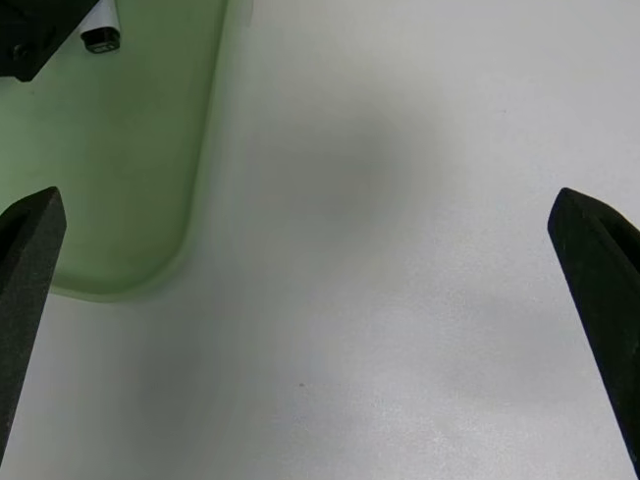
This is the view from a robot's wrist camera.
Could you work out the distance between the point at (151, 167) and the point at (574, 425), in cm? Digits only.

18.0

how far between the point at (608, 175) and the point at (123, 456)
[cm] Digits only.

20.7

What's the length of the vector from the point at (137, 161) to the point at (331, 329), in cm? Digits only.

9.6

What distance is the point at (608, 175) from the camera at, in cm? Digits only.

23.7

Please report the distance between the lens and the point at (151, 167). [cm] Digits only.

23.6

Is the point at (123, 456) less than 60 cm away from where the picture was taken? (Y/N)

Y

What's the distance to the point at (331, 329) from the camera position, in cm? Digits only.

23.8

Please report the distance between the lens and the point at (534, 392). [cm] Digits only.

23.8

